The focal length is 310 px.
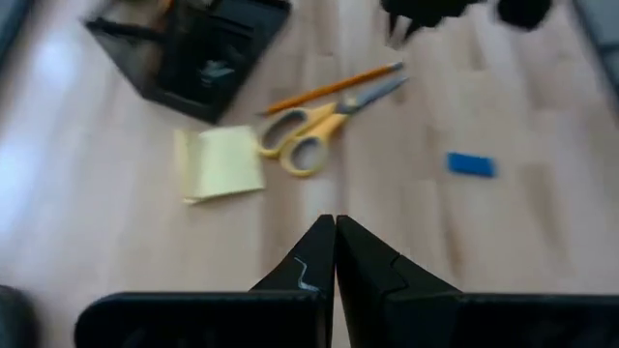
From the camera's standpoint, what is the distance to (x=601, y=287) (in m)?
0.28

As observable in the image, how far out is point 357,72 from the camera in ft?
1.24

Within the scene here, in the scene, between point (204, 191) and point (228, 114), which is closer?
point (204, 191)

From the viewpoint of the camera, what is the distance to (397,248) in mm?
294

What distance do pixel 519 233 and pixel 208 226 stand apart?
0.30 metres

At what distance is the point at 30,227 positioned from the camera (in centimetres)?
29.7

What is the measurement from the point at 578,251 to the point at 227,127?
0.37 meters

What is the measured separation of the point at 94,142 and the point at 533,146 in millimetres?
478

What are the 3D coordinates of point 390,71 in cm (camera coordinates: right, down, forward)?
(9.5, -12.9, 37.9)

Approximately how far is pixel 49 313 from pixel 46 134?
18.9cm

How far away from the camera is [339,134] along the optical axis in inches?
13.50

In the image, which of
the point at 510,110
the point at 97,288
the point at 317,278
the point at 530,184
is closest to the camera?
the point at 317,278

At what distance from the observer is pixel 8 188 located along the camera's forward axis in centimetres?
31.3

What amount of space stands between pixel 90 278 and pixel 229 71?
9.72 inches

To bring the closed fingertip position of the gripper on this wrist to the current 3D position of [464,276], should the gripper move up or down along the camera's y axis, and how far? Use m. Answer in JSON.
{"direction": "down", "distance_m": 0.072}

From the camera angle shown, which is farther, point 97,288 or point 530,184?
point 530,184

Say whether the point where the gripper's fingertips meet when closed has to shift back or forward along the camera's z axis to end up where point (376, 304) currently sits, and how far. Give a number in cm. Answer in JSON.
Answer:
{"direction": "back", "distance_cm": 4.7}

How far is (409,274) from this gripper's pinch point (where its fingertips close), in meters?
0.05

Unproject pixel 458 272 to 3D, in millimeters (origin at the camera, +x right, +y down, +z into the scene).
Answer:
(135, 87, 286)

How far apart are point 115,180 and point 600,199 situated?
0.49 meters

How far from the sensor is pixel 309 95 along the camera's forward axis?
35.9cm

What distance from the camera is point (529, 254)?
0.962 feet

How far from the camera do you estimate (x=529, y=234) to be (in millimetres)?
301

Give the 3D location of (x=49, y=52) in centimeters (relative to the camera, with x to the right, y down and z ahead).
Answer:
(-32.5, -15.4, 38.4)

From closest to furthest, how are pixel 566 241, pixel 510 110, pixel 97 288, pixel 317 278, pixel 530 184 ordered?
pixel 317 278 < pixel 97 288 < pixel 566 241 < pixel 530 184 < pixel 510 110

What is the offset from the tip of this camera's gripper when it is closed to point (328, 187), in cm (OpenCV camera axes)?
(0.7, -0.9, 20.9)

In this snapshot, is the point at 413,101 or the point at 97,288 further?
the point at 413,101
